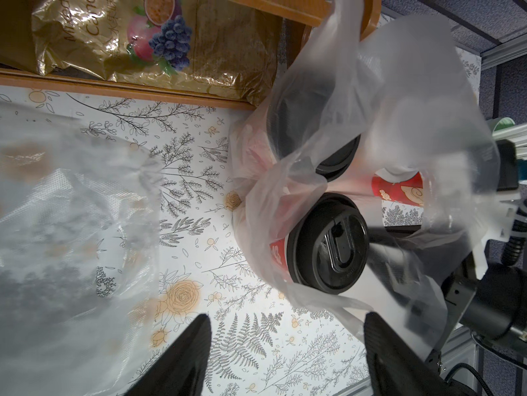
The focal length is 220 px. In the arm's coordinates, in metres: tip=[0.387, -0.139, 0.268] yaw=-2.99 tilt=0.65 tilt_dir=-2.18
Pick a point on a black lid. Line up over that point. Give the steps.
Black lid: at (297, 105)
Spot straight below the gripper: (203, 232)
Error right in the picture ≈ 0.037 m
Error up in the picture ≈ 0.110 m
Picture right, in the arm's axes = (cos(yaw), sin(yaw)) = (cos(-2.99), sin(-2.99)) = (-0.989, -0.151)
Picture up, in the arm's axes = (-sin(yaw), cos(yaw)) = (0.151, -0.989)
Move = error right · picture right + error up · picture up = 0.037 · (-0.989, -0.151) + 0.110 · (0.151, -0.989) = (-0.020, -0.114) m
New position = tip + move = (0.387, -0.139) + (-0.020, -0.114) = (0.367, -0.253) m
Length of the move = √((-0.020)² + (-0.114)²) = 0.116 m
Lined up to begin with (within 0.02 m)? 0.116 ≥ 0.02, so no
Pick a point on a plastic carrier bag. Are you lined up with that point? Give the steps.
Plastic carrier bag: at (62, 204)
Spot straight below the gripper: (203, 232)
Error right in the picture ≈ -0.148 m
Error up in the picture ≈ 0.041 m
Picture right, in the arm's axes = (cos(yaw), sin(yaw)) = (cos(-2.99), sin(-2.99)) = (-0.989, -0.151)
Picture up, in the arm's axes = (-sin(yaw), cos(yaw)) = (0.151, -0.989)
Move = error right · picture right + error up · picture up = -0.148 · (-0.989, -0.151) + 0.041 · (0.151, -0.989) = (0.153, -0.018) m
New position = tip + move = (0.387, -0.139) + (0.153, -0.018) = (0.540, -0.157) m
Length of the move = √(0.153² + (-0.018)²) = 0.154 m
Lined up (within 0.02 m)? 0.154 ≥ 0.02, so no
